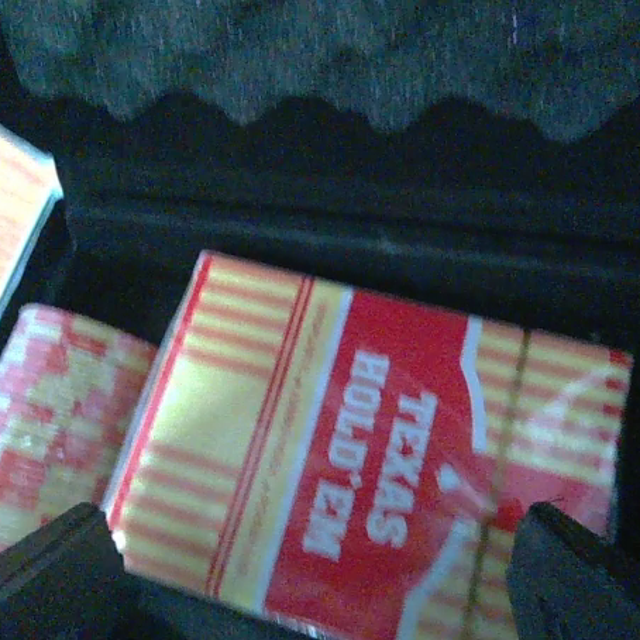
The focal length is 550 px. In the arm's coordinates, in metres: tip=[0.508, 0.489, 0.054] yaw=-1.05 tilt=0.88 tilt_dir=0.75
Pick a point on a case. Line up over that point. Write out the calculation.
Case: at (611, 238)
Where the gripper would land: (320, 534)
Offset right in the picture ~ 0.057 m
Offset up in the picture ~ 0.051 m
Picture right, in the arm's axes = (cos(yaw), sin(yaw)) = (cos(-1.05), sin(-1.05)) = (0.498, -0.867)
Picture up, in the arm's axes = (-sin(yaw), cos(yaw)) = (0.867, 0.498)
Move = offset right * picture right + offset up * picture up = 0.057 * (0.498, -0.867) + 0.051 * (0.867, 0.498) = (0.073, -0.024) m
New position = tip + move = (0.508, 0.489) + (0.073, -0.024) = (0.581, 0.465) m
Distance to move = sqrt(0.073**2 + (-0.024)**2) = 0.077 m
Lined up to begin with (within 0.02 m)? 0.077 >= 0.02, so no
